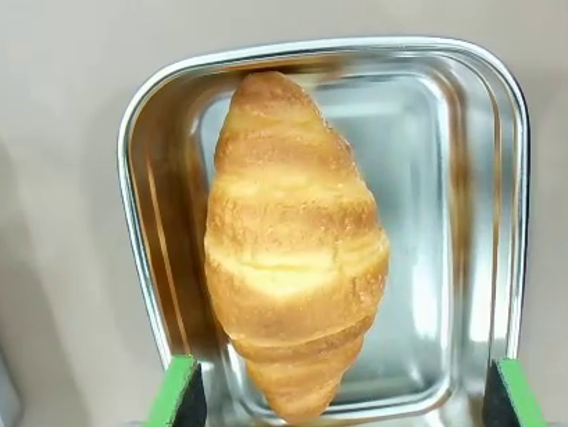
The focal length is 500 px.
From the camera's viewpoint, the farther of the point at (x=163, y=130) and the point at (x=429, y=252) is the point at (x=429, y=252).
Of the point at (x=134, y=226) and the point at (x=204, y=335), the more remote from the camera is the point at (x=204, y=335).
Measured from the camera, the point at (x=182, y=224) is 188 mm away.
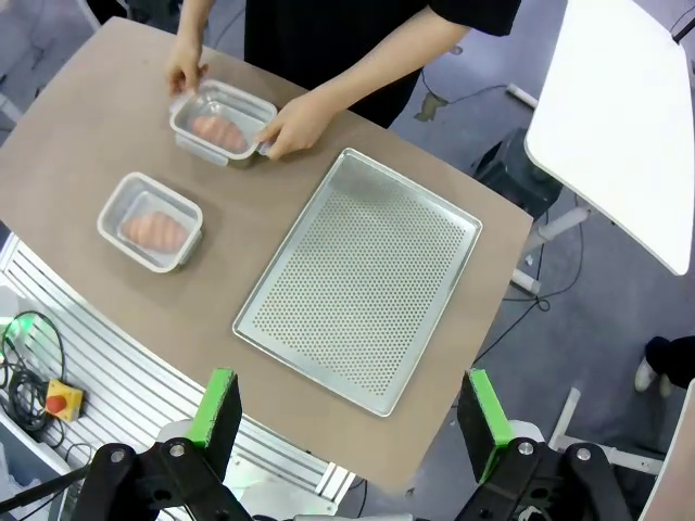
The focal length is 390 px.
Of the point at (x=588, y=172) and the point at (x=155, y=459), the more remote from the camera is the point at (x=588, y=172).
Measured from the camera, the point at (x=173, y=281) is 659 mm away.
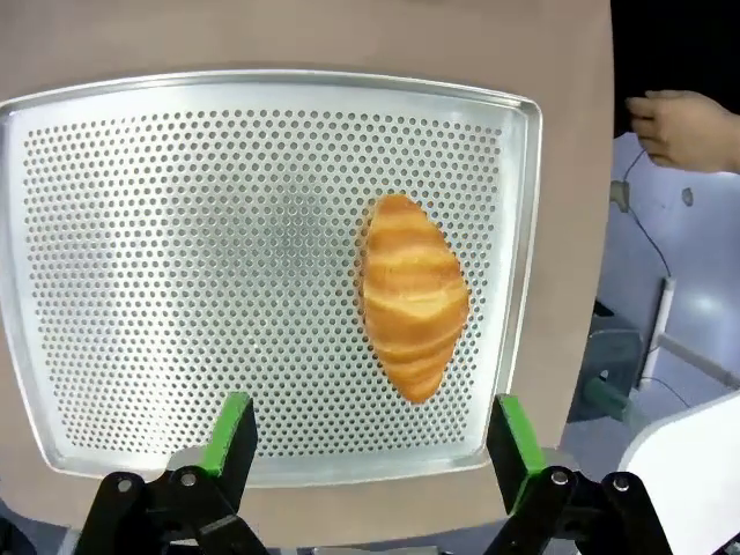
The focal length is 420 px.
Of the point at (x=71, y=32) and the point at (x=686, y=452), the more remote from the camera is the point at (x=686, y=452).
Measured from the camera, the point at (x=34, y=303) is 242 mm away.
